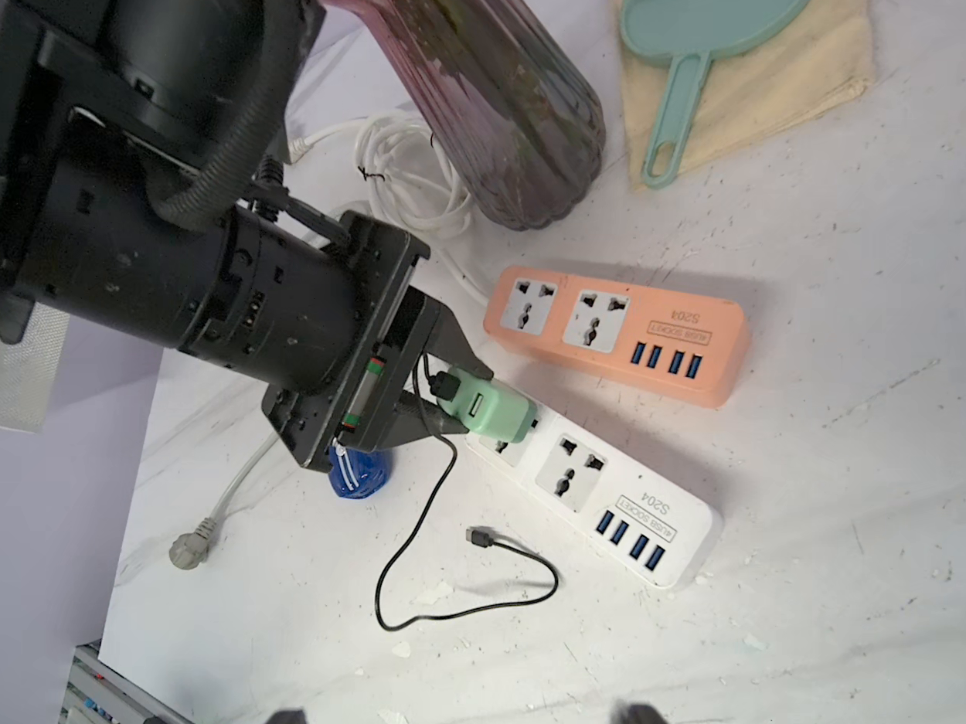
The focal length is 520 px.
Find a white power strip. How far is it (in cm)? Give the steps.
Position in the image: (648, 525)
Endpoints: (569, 523), (615, 450)
Size in the image = √((615 − 569)² + (523 − 450)²) = 86 px
Real size ≈ 4.7 cm
Distance = focal length × real size / size in the image = 520 × 4.7 / 86 = 28.4 cm
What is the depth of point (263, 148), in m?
0.17
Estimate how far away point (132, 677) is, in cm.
59.7
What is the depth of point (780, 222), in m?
0.30
